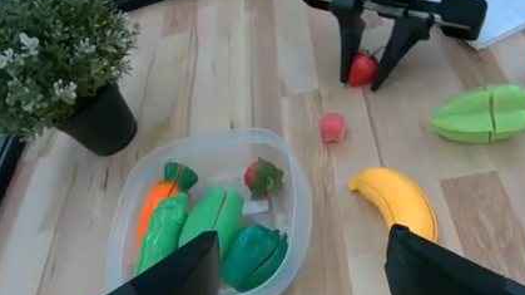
Operator: If the arm reached for the image centre instead of the orange carrot, which way would it be off from the orange carrot, left or right?
Robot: right
Operator: To line the small strawberry located at (263, 177) up vertically with the orange carrot in the picture, must the small strawberry located at (263, 177) slide to the left?
Robot: yes
